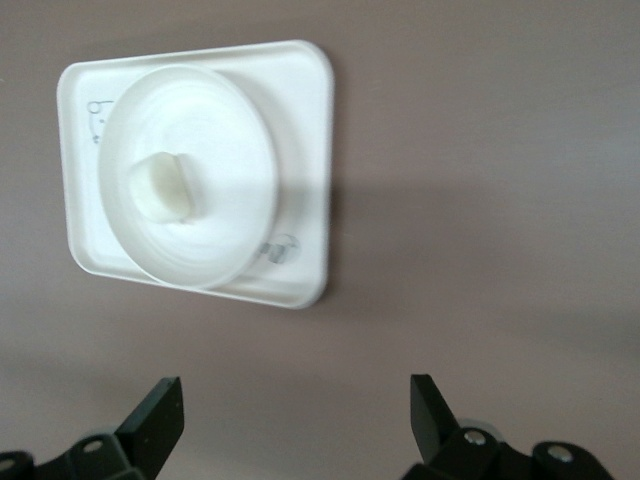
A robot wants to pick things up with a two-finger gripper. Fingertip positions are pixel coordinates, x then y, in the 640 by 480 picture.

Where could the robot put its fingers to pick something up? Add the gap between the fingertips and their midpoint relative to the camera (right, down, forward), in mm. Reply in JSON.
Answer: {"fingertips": [[150, 146], [183, 234]], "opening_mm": 89, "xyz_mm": [-146, -48, 363]}

